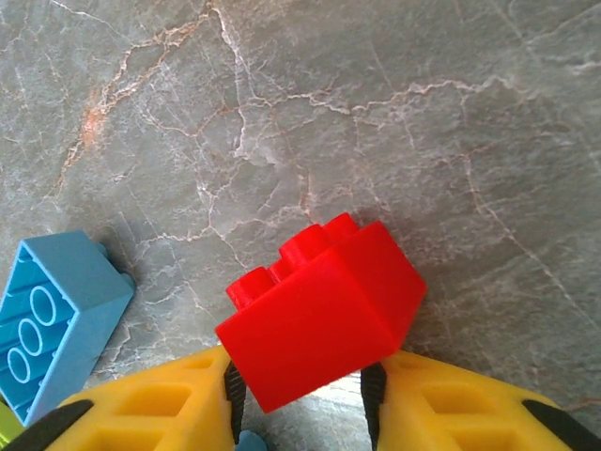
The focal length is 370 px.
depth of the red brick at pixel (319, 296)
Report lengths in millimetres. Maybe 64 mm.
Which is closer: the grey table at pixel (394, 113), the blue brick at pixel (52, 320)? The closer one is the grey table.
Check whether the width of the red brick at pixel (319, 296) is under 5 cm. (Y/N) Y.
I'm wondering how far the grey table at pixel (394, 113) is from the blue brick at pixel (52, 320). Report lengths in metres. About 0.116 m.
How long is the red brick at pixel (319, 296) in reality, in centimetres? Somewhere around 4.2 cm.
